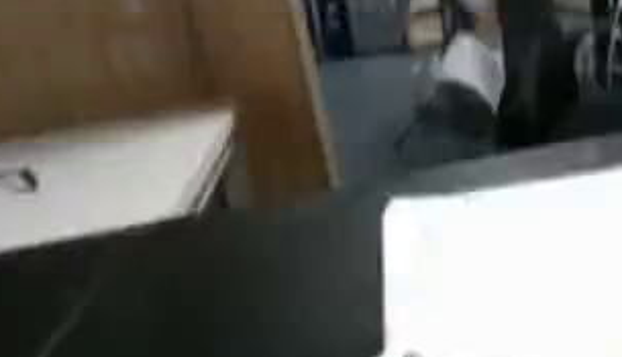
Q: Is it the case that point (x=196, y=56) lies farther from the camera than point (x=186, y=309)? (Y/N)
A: Y.
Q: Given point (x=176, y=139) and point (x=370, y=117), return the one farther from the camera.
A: Point (x=370, y=117) is more distant.
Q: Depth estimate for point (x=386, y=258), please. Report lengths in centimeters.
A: Roughly 41.5 centimetres from the viewpoint.
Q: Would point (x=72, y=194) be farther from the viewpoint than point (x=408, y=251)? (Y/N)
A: Y.
